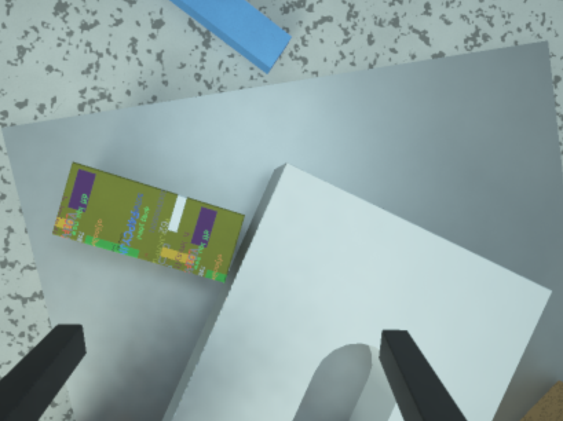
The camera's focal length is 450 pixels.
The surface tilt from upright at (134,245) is 90 deg.
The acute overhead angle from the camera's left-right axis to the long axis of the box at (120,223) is 17 deg.
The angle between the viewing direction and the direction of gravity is 10 deg.
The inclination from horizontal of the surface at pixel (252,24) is 0 deg.
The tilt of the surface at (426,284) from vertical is 90 deg.
